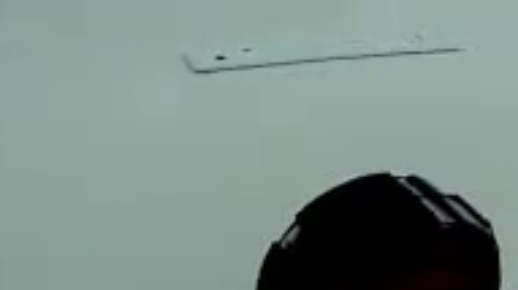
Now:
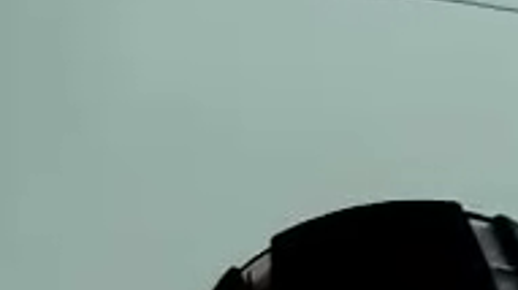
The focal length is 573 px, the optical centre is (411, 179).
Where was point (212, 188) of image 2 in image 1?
[192, 236]
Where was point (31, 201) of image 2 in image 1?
[59, 279]
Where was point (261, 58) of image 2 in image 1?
[183, 139]
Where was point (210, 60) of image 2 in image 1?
[145, 150]
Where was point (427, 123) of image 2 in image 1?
[324, 157]
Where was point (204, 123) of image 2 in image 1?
[164, 195]
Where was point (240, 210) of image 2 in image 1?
[218, 245]
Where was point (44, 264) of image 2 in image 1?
out of view
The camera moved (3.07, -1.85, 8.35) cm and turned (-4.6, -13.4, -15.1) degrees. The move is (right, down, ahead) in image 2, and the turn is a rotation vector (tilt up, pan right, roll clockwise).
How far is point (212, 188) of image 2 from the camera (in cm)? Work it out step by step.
Match in image 1: (192, 236)
Lens distortion: too large to triangulate
Estimated depth ≈ 21.2 cm
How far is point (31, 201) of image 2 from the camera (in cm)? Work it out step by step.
Match in image 1: (59, 279)
Lens distortion: too large to triangulate
Estimated depth ≈ 18.1 cm
